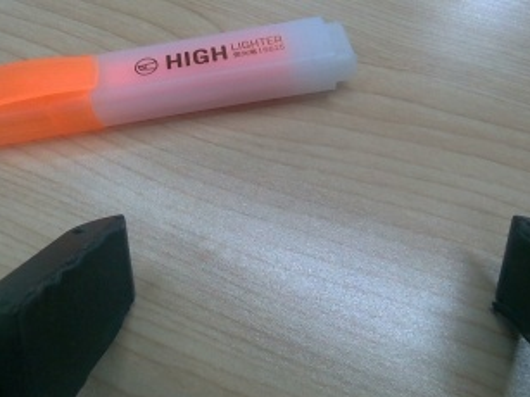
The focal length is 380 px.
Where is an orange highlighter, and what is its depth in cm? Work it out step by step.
Location: (147, 78)
Edge pixels: (147, 48), (158, 116)
Apparent span = sqrt((158 - 147)**2 + (116 - 48)**2) = 69 px
Physical span ~ 2.2 cm
Distance = focal length * physical span / apparent span = 380 * 2.2 / 69 = 12.1 cm
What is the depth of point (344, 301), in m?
0.10
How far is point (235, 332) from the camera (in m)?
0.09
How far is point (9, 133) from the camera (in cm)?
11.2
